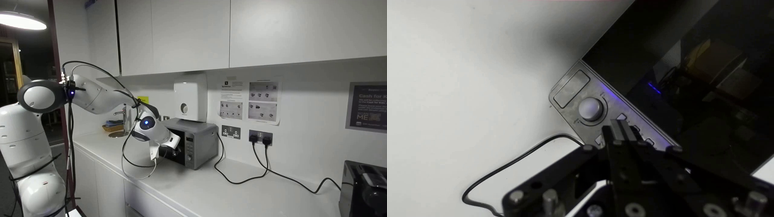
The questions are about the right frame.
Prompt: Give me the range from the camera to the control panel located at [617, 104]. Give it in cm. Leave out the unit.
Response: 26.3

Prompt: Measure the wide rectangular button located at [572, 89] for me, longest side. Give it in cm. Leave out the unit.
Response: 5.9

